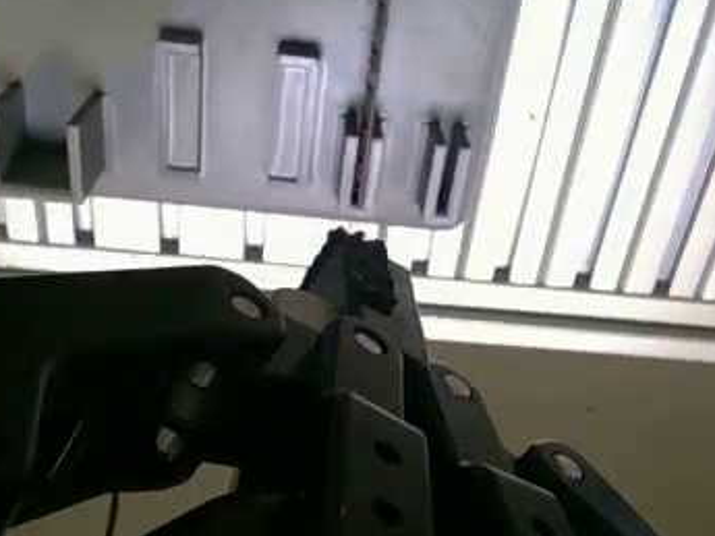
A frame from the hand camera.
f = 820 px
[INFO] measured depth of the desk at pixel x=713, y=34: 34.2cm
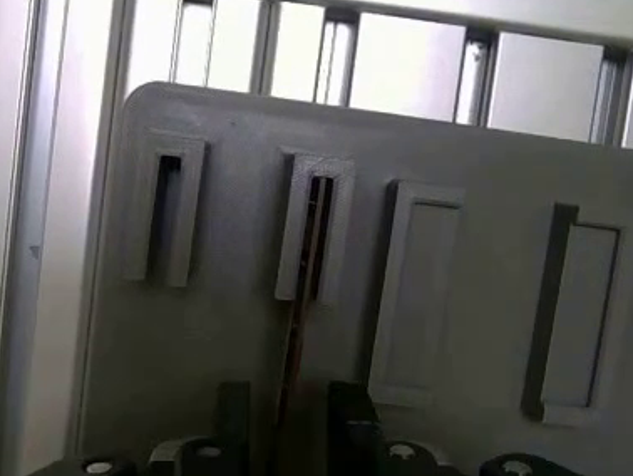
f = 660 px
[INFO] measured depth of the grey fixture tray at pixel x=456, y=151: 18.0cm
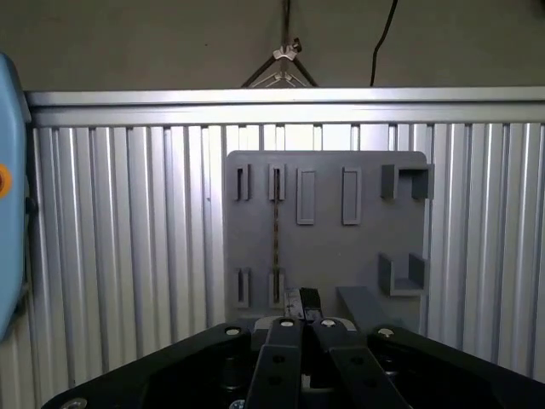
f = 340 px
[INFO] measured depth of the grey fixture tray at pixel x=341, y=255: 35.5cm
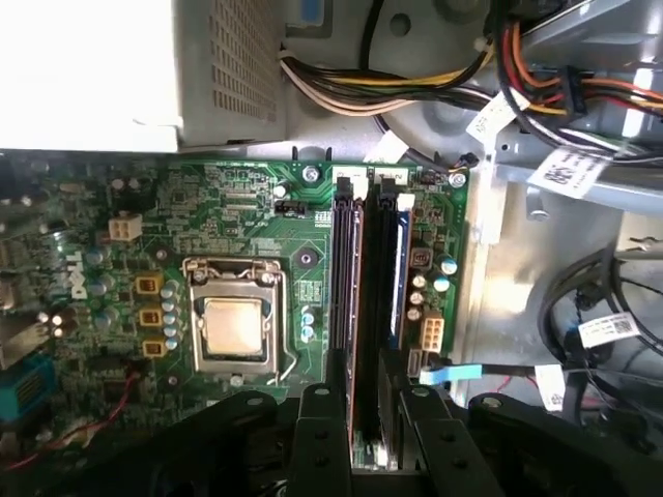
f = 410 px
[INFO] measured depth of the white latches at pixel x=404, y=200: 18.5cm
